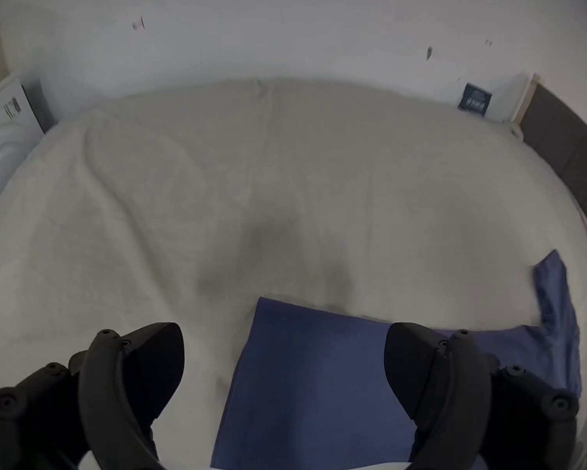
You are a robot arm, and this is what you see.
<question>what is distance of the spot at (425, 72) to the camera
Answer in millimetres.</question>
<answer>around 560 mm</answer>
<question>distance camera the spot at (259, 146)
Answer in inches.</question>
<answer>around 13.3 in</answer>
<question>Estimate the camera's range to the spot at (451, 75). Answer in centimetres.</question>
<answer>around 55.0 cm</answer>
